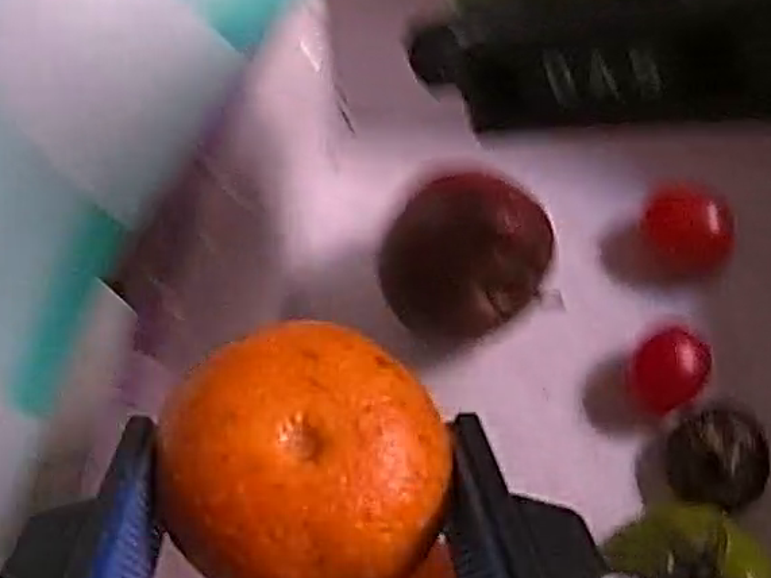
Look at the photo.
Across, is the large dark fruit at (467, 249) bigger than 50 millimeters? yes
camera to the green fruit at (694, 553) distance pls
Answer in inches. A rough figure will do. 9
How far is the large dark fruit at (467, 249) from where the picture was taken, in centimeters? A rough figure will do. 28
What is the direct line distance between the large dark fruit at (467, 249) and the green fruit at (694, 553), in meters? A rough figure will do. 0.13
